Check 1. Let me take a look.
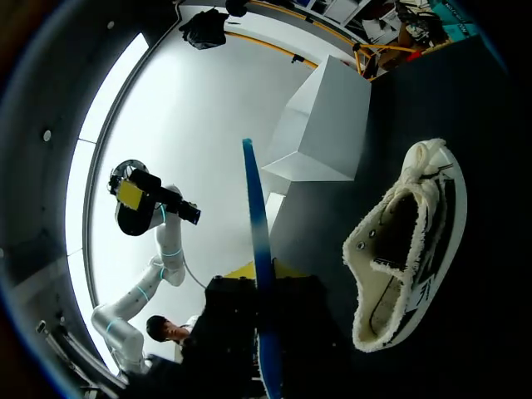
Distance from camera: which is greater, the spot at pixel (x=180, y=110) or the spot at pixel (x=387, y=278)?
spot at pixel (x=180, y=110)

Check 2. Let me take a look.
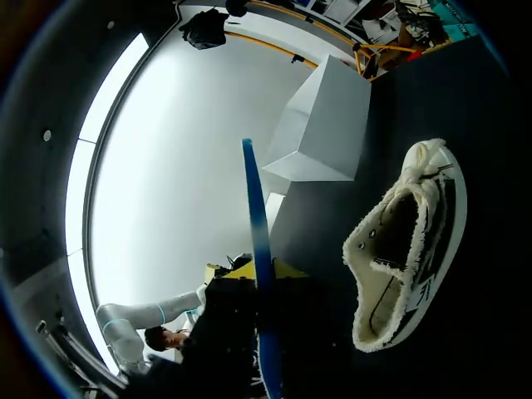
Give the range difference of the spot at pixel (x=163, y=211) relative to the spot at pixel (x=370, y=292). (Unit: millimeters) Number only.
1233

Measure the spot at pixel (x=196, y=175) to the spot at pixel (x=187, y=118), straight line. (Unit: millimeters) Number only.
539

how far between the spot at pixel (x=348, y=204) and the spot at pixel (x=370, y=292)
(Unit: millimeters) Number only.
205

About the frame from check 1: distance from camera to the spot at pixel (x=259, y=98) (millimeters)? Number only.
1442

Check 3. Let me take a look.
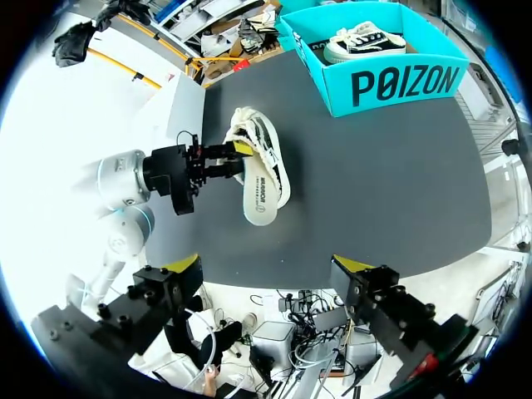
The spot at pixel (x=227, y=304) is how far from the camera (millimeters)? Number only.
1294

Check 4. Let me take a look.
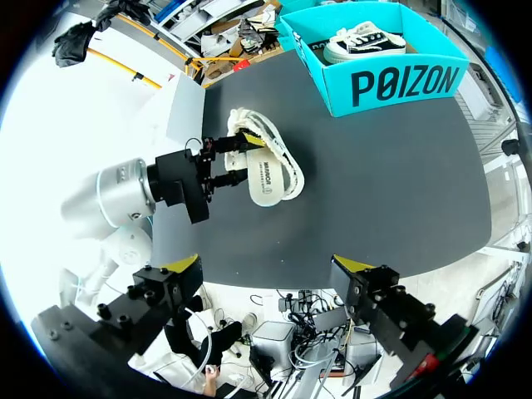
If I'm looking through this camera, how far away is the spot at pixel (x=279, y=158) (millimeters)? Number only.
305

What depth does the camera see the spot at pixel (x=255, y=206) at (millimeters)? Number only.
397

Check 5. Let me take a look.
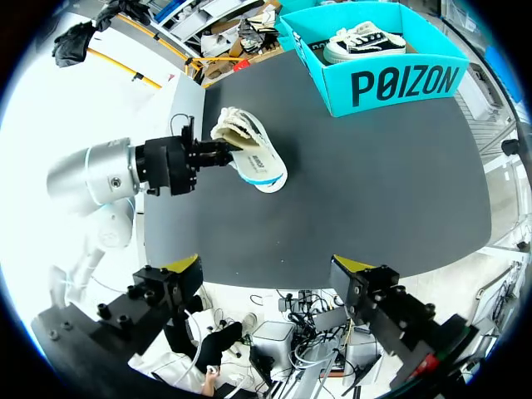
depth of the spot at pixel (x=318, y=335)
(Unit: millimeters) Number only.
802

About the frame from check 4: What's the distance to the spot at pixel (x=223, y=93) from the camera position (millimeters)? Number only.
507

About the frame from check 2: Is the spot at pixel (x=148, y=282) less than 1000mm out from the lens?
No

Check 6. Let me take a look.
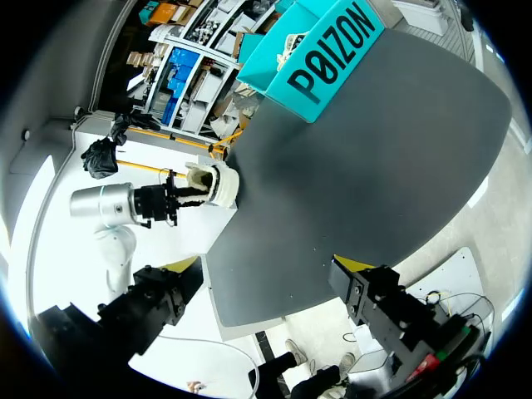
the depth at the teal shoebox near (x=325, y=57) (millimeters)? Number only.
272

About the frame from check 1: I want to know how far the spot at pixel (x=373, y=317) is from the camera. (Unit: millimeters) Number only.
157

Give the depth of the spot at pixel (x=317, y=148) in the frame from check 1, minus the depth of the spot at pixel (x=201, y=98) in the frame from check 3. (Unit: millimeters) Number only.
-223

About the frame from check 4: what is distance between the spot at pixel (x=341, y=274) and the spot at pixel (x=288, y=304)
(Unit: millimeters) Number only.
1025

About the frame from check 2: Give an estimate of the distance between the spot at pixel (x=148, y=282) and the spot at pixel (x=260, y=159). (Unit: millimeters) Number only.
1714

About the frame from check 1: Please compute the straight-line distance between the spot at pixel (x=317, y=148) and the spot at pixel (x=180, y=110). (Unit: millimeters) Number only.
1521

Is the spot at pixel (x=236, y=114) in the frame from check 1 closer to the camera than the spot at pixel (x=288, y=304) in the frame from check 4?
No

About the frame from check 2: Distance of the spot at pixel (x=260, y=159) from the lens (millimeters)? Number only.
1513

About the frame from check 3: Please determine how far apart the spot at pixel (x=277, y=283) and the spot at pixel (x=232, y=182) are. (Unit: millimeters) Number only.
266

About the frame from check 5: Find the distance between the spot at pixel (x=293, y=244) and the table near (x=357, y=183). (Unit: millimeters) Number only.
179

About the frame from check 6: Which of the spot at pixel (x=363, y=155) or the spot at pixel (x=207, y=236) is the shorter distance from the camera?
spot at pixel (x=363, y=155)

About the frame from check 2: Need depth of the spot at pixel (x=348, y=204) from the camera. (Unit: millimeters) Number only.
329

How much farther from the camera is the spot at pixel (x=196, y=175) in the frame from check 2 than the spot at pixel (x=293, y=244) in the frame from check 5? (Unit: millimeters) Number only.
1068

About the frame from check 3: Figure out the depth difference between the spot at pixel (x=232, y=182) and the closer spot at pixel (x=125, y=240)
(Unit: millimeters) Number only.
195

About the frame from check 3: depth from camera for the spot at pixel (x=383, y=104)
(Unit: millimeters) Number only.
282

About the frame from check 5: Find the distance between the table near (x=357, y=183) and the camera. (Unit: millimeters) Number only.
309

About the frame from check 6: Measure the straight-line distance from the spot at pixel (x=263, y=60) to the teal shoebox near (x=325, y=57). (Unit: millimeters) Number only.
286

